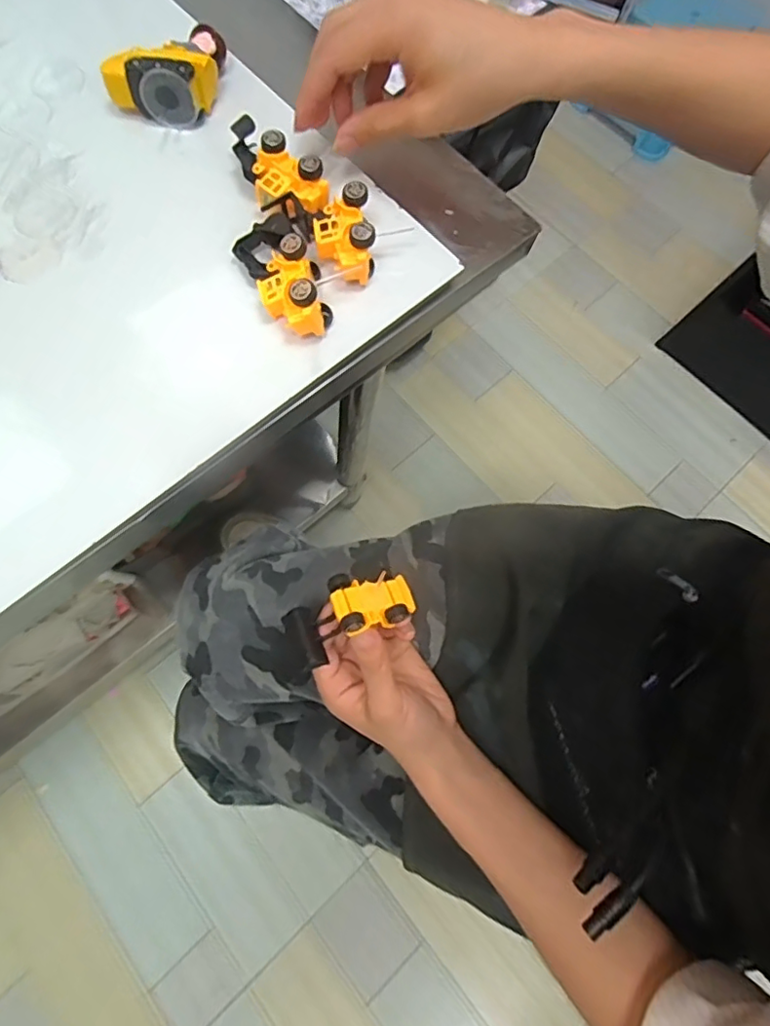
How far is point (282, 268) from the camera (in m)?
0.313
